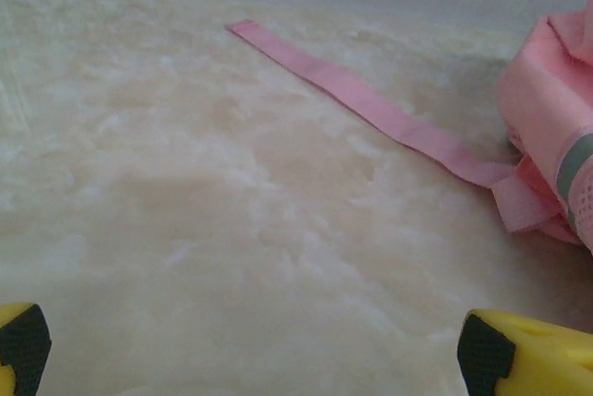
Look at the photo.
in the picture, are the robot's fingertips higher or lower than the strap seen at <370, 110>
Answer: lower
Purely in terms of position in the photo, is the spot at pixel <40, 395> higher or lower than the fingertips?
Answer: lower
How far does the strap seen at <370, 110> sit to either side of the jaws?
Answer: right: 8 centimeters
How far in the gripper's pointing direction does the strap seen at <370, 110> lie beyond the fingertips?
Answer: 21 centimeters
